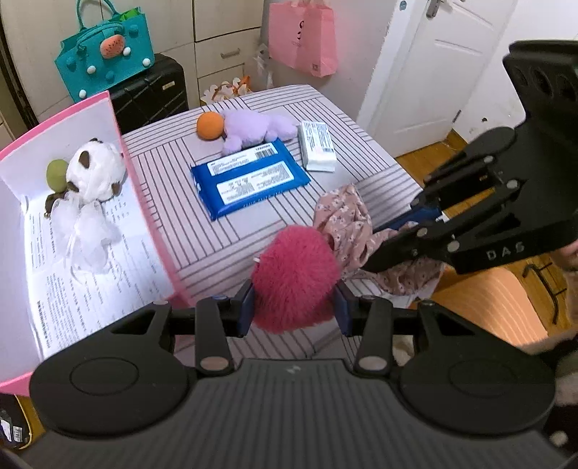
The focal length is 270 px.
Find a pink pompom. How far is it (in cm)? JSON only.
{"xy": [296, 276], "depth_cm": 14.4}
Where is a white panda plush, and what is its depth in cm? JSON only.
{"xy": [95, 173], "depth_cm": 24.5}
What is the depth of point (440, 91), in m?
1.043
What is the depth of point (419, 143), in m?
1.385
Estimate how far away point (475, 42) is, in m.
0.816
